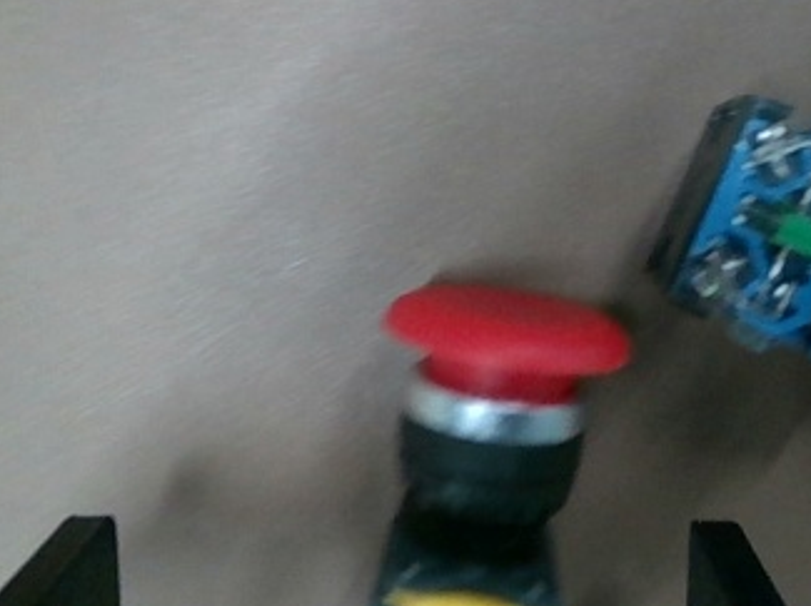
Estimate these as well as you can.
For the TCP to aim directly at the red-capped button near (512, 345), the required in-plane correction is 1.7 centimeters to the right and 3.8 centimeters up.
